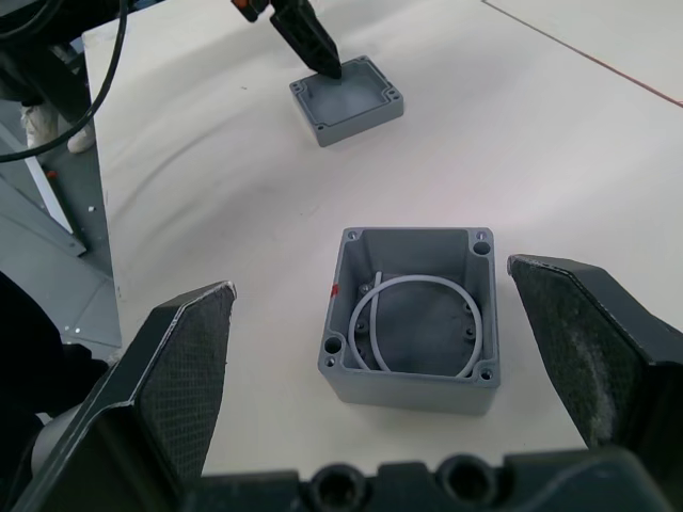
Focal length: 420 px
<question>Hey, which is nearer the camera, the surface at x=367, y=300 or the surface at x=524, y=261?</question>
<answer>surface at x=524, y=261</answer>
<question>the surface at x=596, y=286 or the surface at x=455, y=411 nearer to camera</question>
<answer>surface at x=596, y=286</answer>
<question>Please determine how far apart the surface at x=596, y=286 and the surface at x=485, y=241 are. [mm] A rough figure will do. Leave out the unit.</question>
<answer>110</answer>
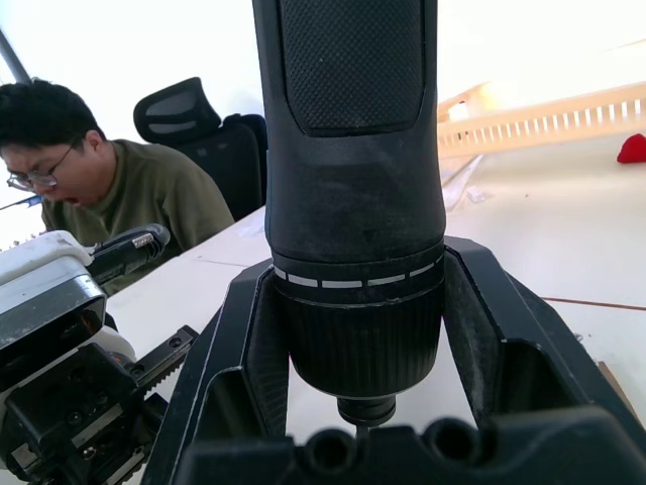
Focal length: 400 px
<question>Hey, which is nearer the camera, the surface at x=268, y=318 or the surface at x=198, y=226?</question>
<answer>surface at x=268, y=318</answer>
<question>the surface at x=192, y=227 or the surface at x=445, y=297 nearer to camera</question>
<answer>surface at x=445, y=297</answer>
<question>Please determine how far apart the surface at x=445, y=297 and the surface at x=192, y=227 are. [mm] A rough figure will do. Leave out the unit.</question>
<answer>891</answer>
